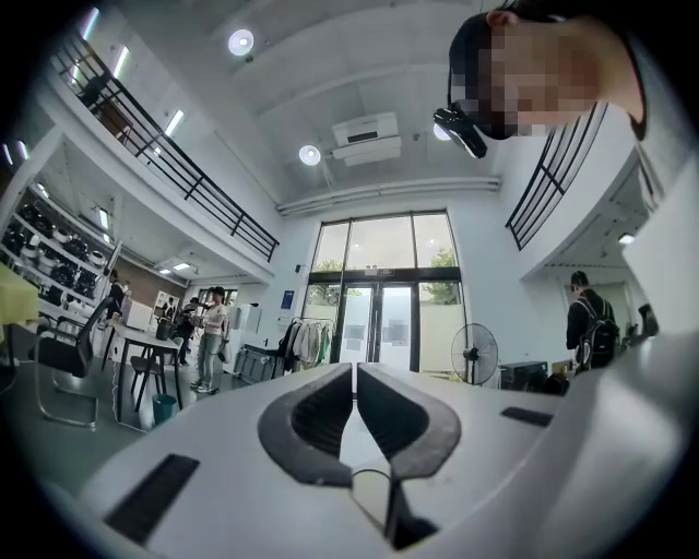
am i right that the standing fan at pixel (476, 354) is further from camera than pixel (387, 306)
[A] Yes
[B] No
B
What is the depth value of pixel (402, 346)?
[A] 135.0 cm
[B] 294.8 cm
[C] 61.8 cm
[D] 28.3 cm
B
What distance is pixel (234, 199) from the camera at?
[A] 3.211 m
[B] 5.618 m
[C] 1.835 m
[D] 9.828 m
A
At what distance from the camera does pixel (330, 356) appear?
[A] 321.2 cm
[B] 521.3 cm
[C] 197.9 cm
A
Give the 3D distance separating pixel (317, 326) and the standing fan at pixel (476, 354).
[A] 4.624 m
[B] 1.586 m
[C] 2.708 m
C
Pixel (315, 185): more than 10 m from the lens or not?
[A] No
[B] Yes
A
